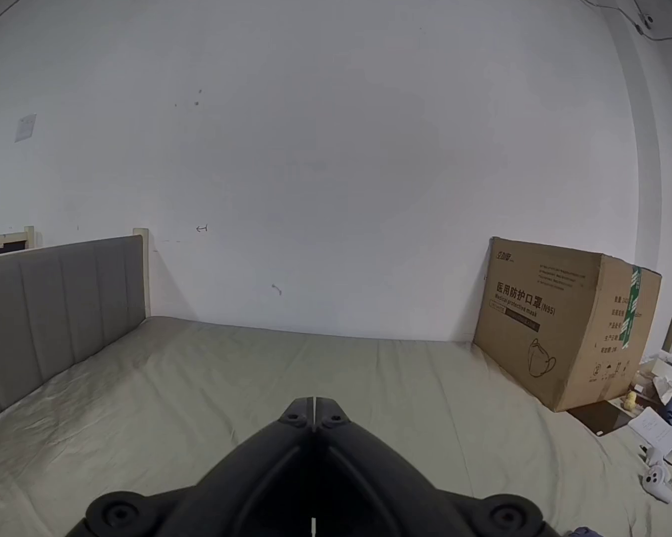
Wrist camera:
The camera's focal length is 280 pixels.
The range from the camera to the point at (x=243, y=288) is 112.6 centimetres.
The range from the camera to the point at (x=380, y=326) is 119.8 centimetres.
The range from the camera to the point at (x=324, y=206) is 110.3 centimetres.
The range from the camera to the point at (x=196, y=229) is 107.2 centimetres.
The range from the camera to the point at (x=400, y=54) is 101.3 centimetres.
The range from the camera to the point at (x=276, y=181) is 107.2 centimetres.
